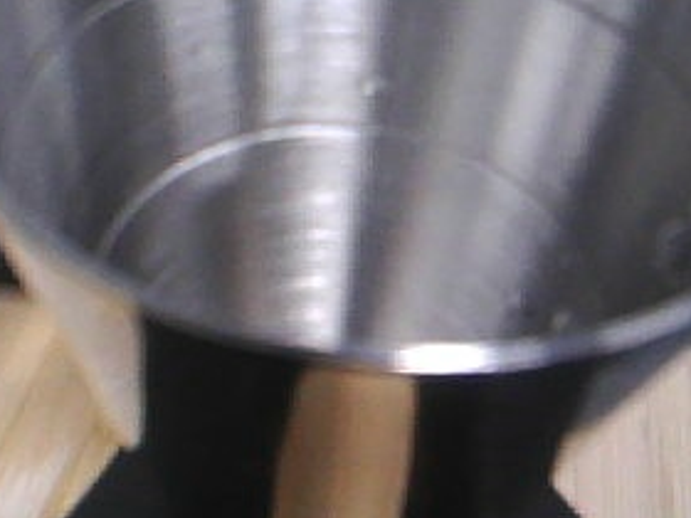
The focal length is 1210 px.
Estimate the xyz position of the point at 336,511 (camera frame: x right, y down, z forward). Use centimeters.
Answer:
(0.0, 1.4, 6.9)

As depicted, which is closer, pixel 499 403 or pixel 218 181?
pixel 499 403

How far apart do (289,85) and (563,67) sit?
2.2 centimetres

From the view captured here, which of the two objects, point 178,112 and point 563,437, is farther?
point 178,112

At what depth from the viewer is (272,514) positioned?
0.07m

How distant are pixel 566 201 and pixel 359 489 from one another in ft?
0.14

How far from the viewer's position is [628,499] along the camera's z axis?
316 mm

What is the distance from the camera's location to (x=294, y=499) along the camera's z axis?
0.223 ft

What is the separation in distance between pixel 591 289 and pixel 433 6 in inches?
1.03

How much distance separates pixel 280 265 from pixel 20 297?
24.9 cm

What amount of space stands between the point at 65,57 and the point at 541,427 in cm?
4.2

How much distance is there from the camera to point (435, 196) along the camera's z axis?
0.355 feet

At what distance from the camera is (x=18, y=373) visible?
1.068 feet

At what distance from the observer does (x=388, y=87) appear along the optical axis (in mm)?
102

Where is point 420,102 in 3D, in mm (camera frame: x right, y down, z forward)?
(6, -13, 103)

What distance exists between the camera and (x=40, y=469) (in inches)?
11.98

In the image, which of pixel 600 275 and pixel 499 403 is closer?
pixel 499 403

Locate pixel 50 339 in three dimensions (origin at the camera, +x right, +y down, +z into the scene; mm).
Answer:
(-80, 22, 335)

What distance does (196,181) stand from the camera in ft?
0.33

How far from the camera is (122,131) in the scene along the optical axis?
0.301 feet
